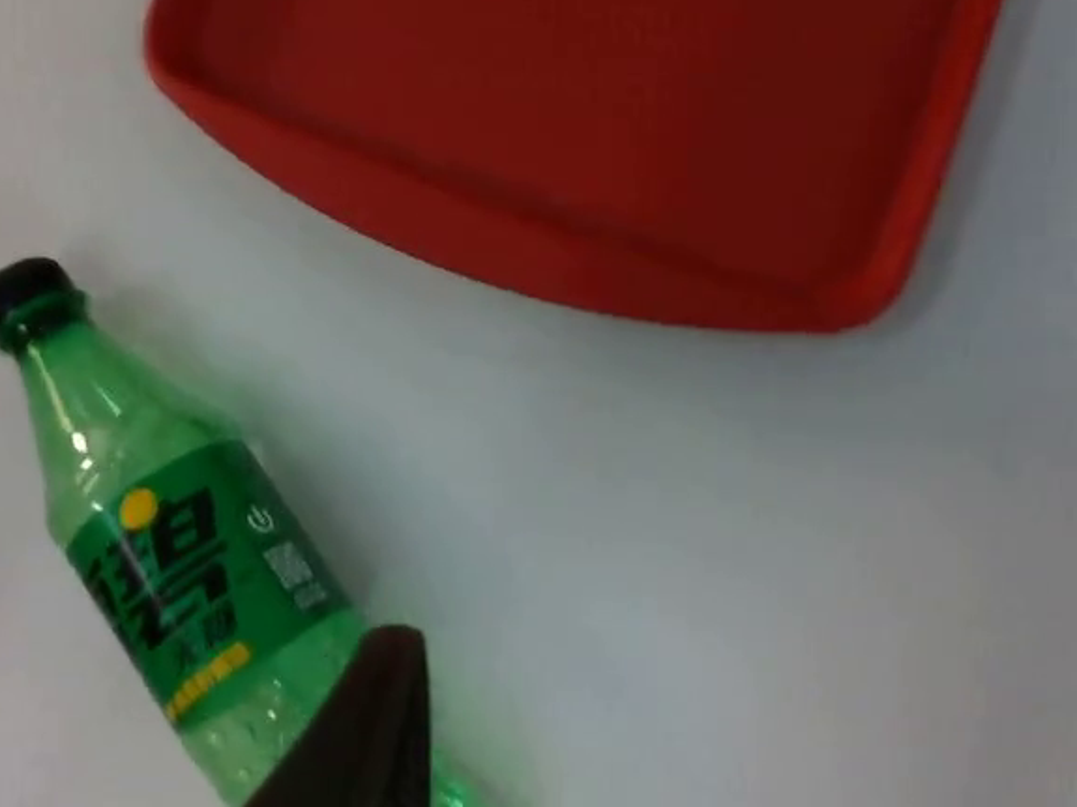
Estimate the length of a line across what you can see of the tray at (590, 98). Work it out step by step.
Actual size ≈ 23.8 cm
Edge pixels: (193, 120), (961, 120)
Apparent size = 961 - 193 = 768 px
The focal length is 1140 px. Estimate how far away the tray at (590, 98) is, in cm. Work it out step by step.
Distance = focal length * actual size / apparent size = 1140 * 23.8 / 768 = 35.3 cm
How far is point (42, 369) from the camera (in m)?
0.347
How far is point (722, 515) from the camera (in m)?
0.346
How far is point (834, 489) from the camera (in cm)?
34.2
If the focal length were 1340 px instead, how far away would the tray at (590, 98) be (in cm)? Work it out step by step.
Distance = focal length * actual size / apparent size = 1340 * 23.8 / 768 = 41.5 cm
